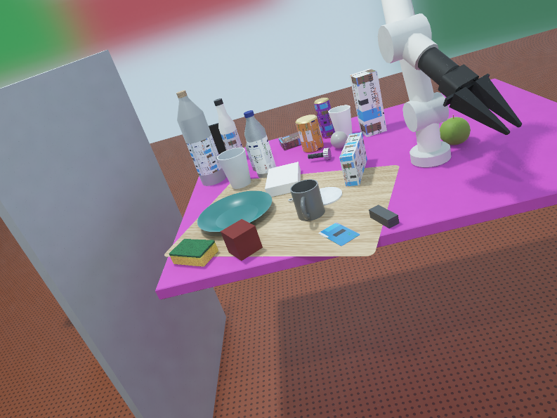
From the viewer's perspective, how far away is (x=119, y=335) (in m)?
1.110

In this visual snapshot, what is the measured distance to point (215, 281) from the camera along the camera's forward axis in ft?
3.062

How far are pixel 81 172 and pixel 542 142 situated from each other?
3.914 ft

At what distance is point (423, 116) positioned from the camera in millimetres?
1030

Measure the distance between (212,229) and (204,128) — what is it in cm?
39.8

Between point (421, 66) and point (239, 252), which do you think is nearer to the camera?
point (421, 66)

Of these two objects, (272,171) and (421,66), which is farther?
(272,171)

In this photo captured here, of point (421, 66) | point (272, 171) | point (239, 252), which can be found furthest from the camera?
point (272, 171)

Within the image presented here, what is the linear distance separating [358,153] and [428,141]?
0.179m

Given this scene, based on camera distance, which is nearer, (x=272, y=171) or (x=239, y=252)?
(x=239, y=252)

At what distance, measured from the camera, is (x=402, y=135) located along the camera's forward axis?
4.348 feet

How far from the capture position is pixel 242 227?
0.956 metres

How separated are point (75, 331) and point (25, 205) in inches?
67.40

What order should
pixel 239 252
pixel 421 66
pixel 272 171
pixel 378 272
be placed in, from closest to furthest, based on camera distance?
1. pixel 421 66
2. pixel 239 252
3. pixel 272 171
4. pixel 378 272

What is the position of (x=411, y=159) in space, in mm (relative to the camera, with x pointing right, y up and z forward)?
(357, 132, 1120)

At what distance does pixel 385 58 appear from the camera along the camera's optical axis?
35.70 inches

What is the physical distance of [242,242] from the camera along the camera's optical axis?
0.937 m

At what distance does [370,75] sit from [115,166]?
85.5cm

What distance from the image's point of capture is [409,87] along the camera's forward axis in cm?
104.2

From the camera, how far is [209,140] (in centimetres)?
135.7

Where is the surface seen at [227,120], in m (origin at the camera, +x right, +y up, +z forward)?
(-0.177, 0.310, 1.469)

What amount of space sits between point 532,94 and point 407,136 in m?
0.426

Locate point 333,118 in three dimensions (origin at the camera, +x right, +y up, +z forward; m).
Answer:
(0.185, 0.302, 1.395)
